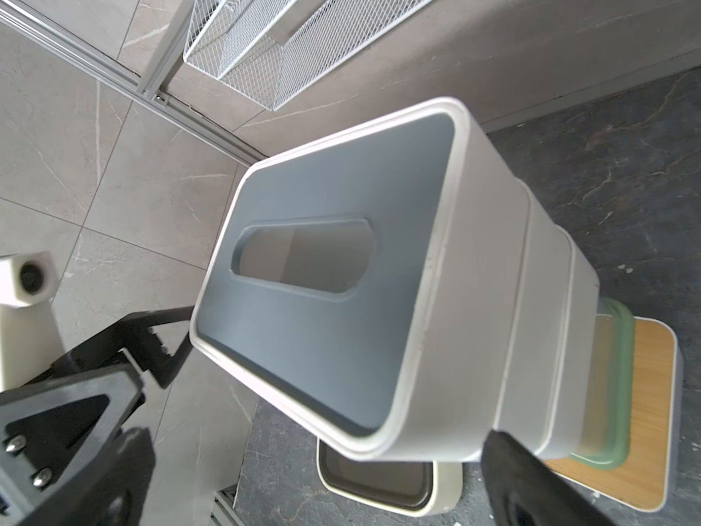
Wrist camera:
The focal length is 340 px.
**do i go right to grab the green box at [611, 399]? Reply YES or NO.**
YES

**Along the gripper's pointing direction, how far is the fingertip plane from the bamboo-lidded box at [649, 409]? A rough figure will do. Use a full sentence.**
Along the tool axis, the bamboo-lidded box at [649, 409] sits beyond the tool tip by 12 centimeters.

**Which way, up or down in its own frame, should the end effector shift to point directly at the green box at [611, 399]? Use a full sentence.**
For pointing at the green box at [611, 399], the required vertical shift in the gripper's frame is down.

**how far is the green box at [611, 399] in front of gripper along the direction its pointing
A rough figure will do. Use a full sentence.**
To be level with the green box at [611, 399], the gripper must still advance 13 centimeters.

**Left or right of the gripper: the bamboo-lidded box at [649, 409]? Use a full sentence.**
Aligning the TCP with the bamboo-lidded box at [649, 409] requires a shift to the right.

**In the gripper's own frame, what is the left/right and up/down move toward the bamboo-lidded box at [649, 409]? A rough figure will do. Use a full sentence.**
The alignment correction needed for the bamboo-lidded box at [649, 409] in the end effector's frame is 24 centimeters to the right and 12 centimeters down.

